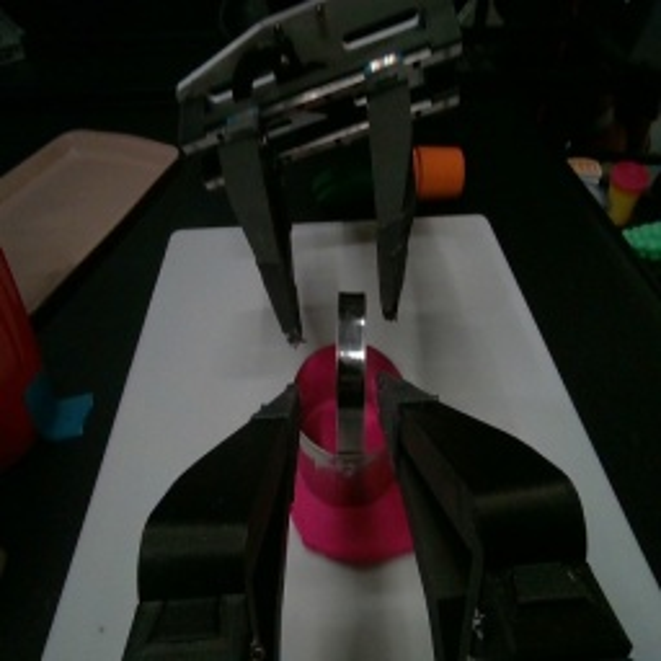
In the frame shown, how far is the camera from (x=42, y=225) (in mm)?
355

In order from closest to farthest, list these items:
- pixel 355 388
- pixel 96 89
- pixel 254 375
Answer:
pixel 355 388
pixel 254 375
pixel 96 89

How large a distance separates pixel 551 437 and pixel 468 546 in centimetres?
17.2

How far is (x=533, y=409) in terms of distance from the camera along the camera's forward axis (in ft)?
0.762

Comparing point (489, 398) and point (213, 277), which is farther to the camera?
point (213, 277)

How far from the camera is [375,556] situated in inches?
7.13

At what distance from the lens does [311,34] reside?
0.604 feet

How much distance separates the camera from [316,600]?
177 mm

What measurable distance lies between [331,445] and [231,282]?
156 millimetres

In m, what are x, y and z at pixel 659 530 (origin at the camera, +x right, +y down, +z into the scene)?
(0.158, 0.072, 0.192)

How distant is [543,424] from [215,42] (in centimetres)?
62.0

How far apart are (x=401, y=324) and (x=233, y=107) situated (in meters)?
0.146

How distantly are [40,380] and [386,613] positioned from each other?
0.684ft

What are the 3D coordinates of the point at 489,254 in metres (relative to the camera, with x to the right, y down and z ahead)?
(0.125, -0.046, 0.316)

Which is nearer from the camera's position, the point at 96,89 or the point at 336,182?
the point at 336,182

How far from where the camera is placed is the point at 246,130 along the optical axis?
7.68 inches

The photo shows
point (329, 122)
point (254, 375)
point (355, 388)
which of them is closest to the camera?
point (355, 388)

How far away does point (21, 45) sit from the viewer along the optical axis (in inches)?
24.88

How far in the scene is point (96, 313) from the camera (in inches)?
11.42

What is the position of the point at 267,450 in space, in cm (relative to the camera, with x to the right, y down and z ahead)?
(-1.5, 2.1, 9.5)

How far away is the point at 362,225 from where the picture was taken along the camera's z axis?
0.341 m

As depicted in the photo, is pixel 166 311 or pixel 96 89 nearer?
pixel 166 311

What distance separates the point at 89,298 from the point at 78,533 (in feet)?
0.490
